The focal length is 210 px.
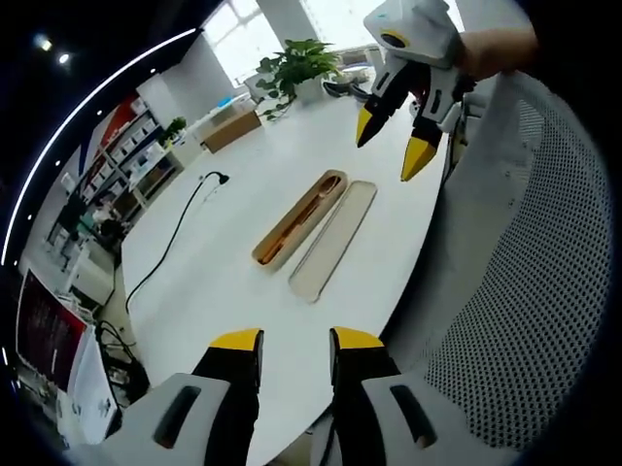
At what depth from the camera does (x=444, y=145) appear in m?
0.37

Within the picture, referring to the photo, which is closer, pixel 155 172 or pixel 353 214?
pixel 353 214

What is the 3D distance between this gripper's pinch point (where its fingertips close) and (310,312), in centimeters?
15.6

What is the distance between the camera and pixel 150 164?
8.074 ft

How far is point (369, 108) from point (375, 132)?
0.105 feet

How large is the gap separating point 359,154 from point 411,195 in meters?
0.18

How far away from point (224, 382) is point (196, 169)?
1.03 meters

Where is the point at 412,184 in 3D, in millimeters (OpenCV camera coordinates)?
(204, -93, 336)

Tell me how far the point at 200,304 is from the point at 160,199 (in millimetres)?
826

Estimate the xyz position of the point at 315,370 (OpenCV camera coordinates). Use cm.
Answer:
(1.6, 17.0, 21.6)

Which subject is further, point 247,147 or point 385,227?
point 247,147

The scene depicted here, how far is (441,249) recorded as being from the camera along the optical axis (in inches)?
9.61

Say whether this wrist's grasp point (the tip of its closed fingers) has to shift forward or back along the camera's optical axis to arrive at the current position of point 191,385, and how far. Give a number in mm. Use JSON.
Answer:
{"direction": "back", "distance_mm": 74}

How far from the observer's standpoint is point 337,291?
274mm

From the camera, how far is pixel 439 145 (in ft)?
1.23

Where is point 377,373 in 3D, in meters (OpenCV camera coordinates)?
(0.028, 0.053, 0.061)

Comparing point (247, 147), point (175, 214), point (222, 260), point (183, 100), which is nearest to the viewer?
point (222, 260)

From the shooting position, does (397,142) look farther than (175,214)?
No

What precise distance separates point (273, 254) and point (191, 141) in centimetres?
303.9

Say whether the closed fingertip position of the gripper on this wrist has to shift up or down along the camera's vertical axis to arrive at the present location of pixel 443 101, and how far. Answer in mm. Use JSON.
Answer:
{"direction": "up", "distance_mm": 170}

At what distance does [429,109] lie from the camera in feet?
0.45

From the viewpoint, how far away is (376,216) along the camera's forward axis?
0.33 meters

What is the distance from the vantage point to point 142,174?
2348 mm

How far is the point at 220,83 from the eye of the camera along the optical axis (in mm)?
3617

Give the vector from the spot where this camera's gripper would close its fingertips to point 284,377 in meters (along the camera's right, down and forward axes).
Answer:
(-0.022, 0.136, 0.097)

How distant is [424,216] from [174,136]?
369.2cm

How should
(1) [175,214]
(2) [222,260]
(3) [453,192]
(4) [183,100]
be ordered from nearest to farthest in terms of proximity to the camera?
(3) [453,192] → (2) [222,260] → (1) [175,214] → (4) [183,100]
